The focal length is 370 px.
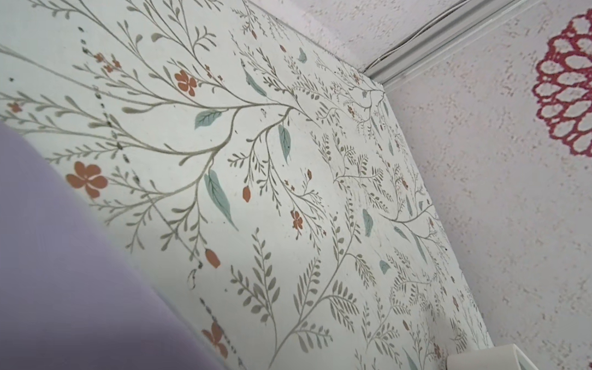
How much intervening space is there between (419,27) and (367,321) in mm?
439

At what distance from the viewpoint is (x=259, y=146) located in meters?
0.256

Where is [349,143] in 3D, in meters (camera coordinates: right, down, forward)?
(0.056, -0.042, 0.405)

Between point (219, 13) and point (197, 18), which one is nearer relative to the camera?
point (197, 18)

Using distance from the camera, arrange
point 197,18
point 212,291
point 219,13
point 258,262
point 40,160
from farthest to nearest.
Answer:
point 219,13
point 197,18
point 258,262
point 212,291
point 40,160

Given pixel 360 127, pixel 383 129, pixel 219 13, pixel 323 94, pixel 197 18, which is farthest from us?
pixel 383 129

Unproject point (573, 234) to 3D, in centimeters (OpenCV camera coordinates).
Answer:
(36.5, 6.2, 50.8)

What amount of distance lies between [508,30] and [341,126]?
0.337 meters

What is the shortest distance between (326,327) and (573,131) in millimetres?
471

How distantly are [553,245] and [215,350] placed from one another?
0.529m

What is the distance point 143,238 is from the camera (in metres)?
0.148

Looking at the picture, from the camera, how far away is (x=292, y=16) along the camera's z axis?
40.4cm

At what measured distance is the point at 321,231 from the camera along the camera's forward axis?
276 millimetres

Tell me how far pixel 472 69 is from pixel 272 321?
533mm

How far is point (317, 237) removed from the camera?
270 millimetres

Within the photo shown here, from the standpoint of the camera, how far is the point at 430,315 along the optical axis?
0.380 m

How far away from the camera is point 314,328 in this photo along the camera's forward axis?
8.73 inches

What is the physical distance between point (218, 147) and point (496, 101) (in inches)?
19.48

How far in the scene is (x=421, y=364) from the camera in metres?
0.320

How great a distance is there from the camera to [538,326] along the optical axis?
524 millimetres

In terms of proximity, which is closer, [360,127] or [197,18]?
[197,18]

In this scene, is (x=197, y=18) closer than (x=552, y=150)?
Yes

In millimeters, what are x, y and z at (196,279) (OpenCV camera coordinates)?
(-46, 40, 163)
